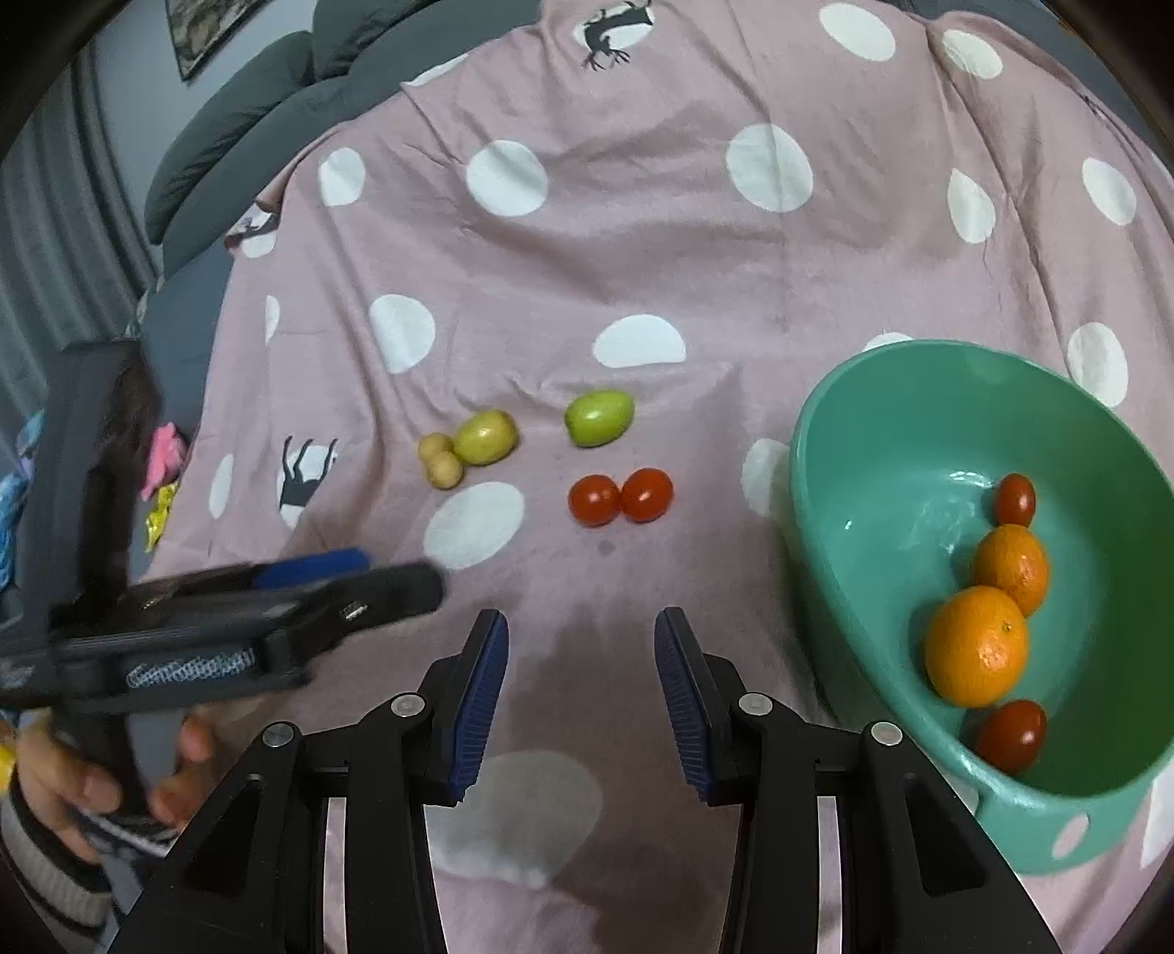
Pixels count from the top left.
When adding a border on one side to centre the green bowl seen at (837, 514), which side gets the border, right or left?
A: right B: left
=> A: right
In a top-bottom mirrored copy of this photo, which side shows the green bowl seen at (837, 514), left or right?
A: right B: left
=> A: right
